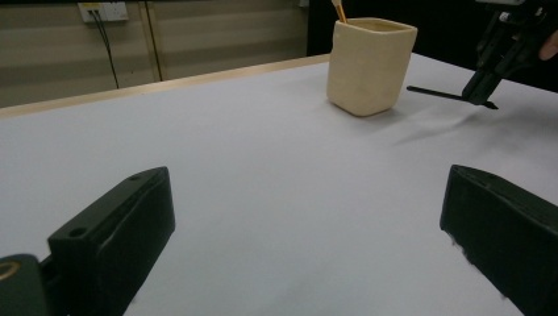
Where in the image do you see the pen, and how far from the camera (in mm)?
(441, 95), 408 mm

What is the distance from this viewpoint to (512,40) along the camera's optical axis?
0.335m

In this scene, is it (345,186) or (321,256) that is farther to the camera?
(345,186)

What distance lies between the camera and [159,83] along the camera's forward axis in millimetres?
509

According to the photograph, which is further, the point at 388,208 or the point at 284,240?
the point at 388,208

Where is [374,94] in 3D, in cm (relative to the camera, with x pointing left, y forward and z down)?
(-12.1, 36.3, -8.2)

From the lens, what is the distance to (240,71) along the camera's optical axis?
1.906ft

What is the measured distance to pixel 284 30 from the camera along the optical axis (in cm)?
174.5

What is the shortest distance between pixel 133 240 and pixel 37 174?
27.5 centimetres

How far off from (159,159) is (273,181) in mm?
119

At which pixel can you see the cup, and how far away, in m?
[370, 63], 0.340 m

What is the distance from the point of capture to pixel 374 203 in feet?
0.827

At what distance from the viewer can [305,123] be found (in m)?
0.367

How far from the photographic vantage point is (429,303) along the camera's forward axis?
18.0 centimetres

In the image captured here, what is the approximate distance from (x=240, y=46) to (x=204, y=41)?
0.215 metres

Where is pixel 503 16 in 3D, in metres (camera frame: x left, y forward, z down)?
(-0.258, 0.327, -0.163)

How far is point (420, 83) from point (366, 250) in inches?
15.86

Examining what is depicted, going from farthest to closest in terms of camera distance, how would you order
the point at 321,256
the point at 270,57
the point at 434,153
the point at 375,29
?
1. the point at 270,57
2. the point at 375,29
3. the point at 434,153
4. the point at 321,256

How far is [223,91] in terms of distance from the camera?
17.30 inches
